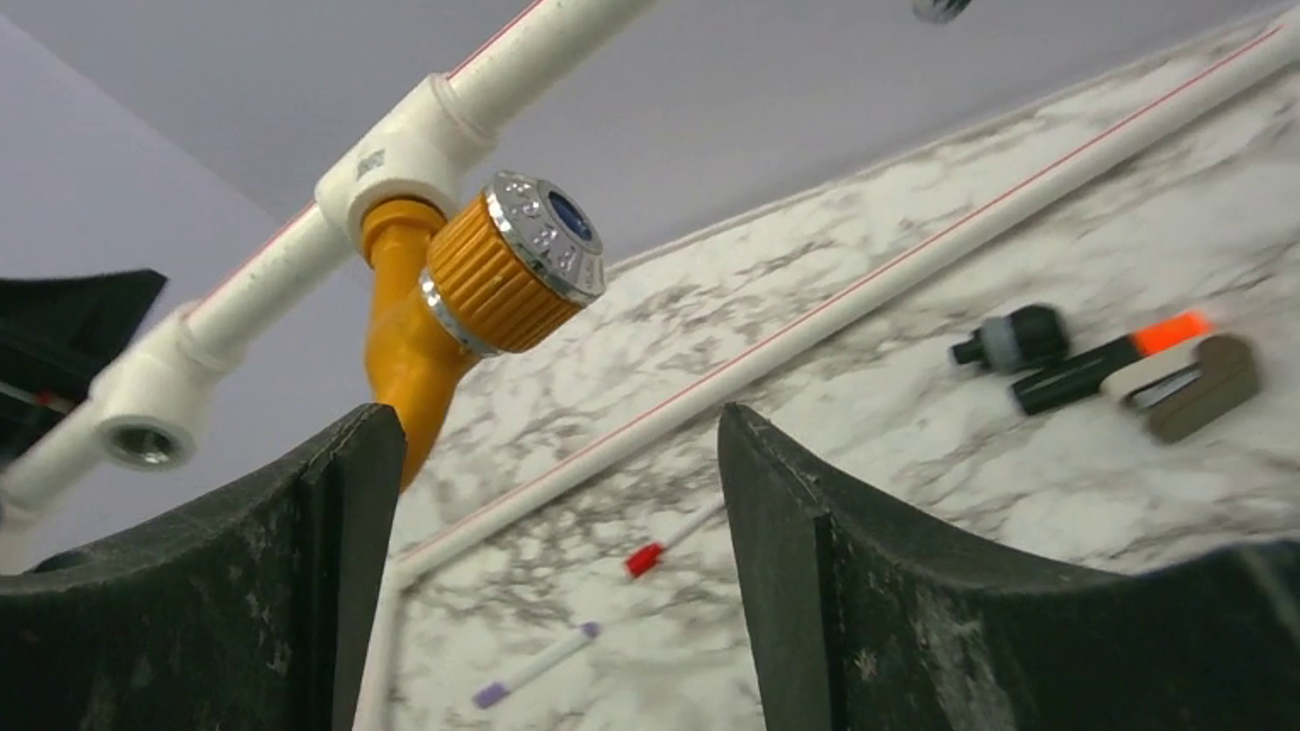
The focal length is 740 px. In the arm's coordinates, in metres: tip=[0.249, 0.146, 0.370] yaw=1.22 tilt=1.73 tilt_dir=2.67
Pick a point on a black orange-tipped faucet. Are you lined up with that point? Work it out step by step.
Black orange-tipped faucet: at (1091, 361)
Spot straight below the gripper: below the picture
Gap right in the picture ≈ 0.138 m
Gap up in the picture ≈ 0.221 m
Picture right, in the arm's axes = (cos(yaw), sin(yaw)) = (cos(1.22), sin(1.22)) = (0.344, 0.939)
Picture up, in the arm's axes = (-sin(yaw), cos(yaw)) = (-0.939, 0.344)
Move = gap right × picture right + gap up × picture up = 0.138 × (0.344, 0.939) + 0.221 × (-0.939, 0.344) = (-0.160, 0.206) m
Target = tip + move = (0.249, 0.146) + (-0.160, 0.206) = (0.089, 0.352) m
Length of the move = √((-0.160)² + 0.206²) = 0.261 m
Lined up (within 0.02 m)? 0.261 ≥ 0.02, so no
